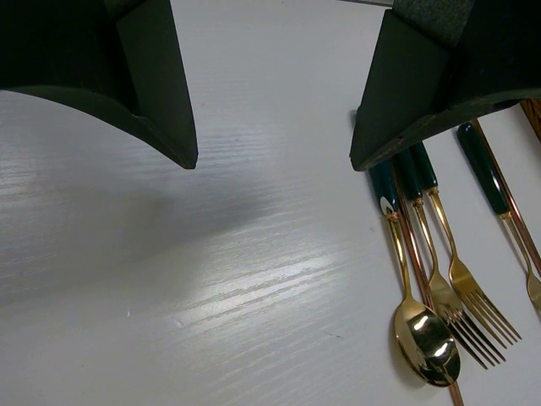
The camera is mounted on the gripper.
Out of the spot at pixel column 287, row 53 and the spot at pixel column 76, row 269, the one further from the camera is the spot at pixel column 287, row 53.
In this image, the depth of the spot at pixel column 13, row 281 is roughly 5.0 inches.
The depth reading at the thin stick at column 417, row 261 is 8.4 inches.
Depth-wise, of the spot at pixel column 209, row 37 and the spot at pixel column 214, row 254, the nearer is the spot at pixel column 214, row 254.
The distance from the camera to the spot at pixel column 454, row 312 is 8.3 inches.
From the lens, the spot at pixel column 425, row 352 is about 7.0 inches away.
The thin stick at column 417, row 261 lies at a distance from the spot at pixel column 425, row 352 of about 2.3 inches.
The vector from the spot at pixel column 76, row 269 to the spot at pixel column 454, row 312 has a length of 8.6 inches.
